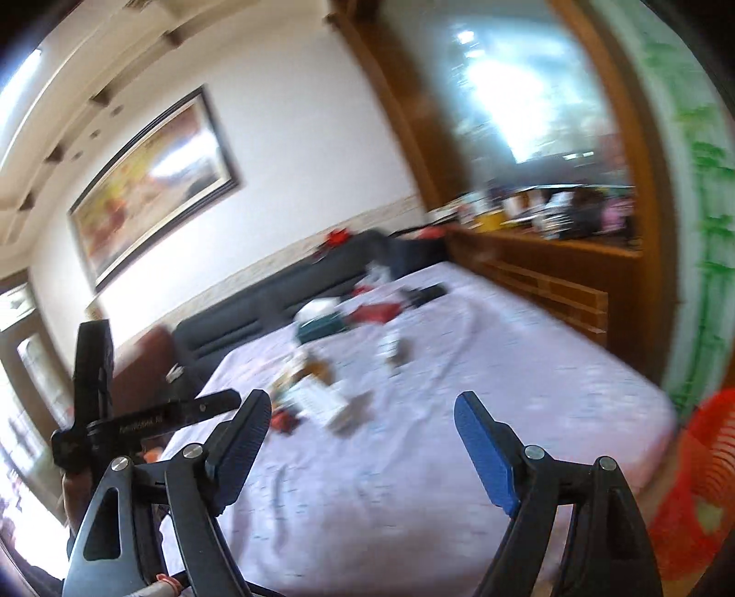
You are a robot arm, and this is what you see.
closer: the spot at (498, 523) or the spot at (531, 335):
The spot at (498, 523)
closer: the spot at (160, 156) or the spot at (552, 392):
The spot at (552, 392)
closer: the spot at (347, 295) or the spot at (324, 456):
The spot at (324, 456)
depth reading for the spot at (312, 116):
159.5 centimeters
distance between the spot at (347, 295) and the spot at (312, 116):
131.0 centimeters
